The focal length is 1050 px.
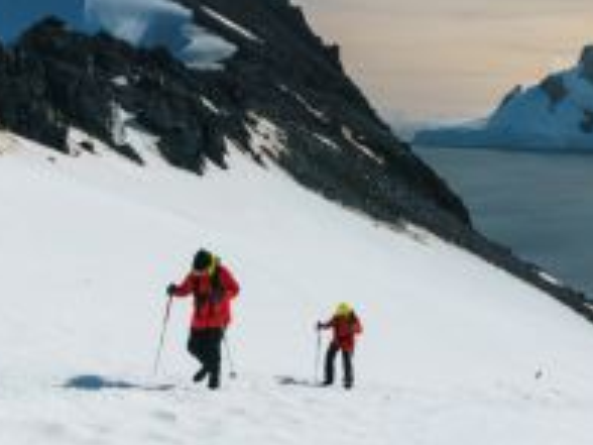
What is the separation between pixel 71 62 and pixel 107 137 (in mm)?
11351

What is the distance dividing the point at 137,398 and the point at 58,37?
6121 cm

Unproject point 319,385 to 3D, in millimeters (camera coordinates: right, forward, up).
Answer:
(495, 21140, -3209)

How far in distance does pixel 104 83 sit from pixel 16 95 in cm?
1030

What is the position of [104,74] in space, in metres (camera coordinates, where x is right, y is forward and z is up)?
(-11.46, 69.07, 9.20)

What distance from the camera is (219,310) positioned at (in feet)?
60.6

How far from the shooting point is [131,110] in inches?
2512

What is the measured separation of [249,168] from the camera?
215 ft

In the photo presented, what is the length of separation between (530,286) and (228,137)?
835 inches

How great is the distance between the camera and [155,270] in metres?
31.8

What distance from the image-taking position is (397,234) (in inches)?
2606

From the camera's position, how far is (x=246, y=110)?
77545mm

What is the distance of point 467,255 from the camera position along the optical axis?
224 feet

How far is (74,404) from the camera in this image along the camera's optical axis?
50.0 feet

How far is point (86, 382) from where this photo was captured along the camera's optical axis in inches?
683

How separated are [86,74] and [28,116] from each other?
8.68 m

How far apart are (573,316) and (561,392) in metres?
26.4

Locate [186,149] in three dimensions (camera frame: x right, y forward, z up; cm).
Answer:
(-581, 6076, 402)
